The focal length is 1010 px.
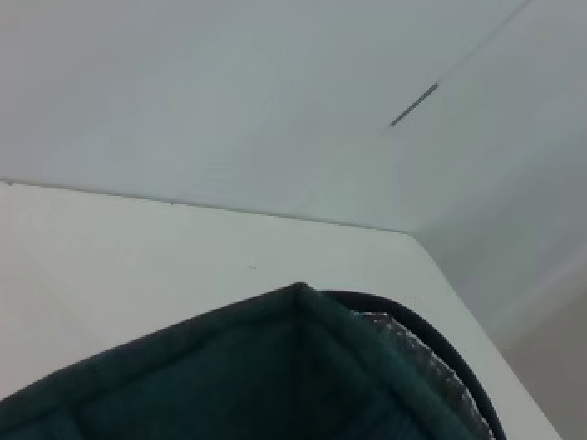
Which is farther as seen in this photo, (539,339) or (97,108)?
(539,339)

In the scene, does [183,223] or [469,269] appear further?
[469,269]

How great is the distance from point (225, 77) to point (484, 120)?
311 millimetres

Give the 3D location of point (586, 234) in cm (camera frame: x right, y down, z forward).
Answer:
(38.7, 2.0, 133.7)

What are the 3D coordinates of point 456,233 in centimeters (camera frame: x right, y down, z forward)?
(16.2, 1.3, 100.4)

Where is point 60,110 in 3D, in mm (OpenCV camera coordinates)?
(-109, -52, 478)

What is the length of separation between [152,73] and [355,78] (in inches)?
6.18

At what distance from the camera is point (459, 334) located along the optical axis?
2.791ft

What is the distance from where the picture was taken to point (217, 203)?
0.66m

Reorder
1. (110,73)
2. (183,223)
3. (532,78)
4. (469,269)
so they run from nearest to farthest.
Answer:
1. (110,73)
2. (183,223)
3. (532,78)
4. (469,269)

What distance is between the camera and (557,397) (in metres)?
1.75

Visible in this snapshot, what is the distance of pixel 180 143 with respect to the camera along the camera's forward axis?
0.56 metres

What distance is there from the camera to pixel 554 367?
1.75 metres

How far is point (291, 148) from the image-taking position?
2.116ft

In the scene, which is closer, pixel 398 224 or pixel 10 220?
pixel 10 220

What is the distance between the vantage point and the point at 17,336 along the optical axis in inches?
17.34

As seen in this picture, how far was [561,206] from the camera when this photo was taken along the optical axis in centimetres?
113.4

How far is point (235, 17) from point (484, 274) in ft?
2.59

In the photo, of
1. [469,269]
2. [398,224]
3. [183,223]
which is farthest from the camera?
[469,269]

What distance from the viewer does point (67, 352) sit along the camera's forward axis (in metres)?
0.46

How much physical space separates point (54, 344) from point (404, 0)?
0.27 m

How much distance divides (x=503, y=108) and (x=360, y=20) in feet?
0.86

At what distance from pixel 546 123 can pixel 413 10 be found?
12.87 inches
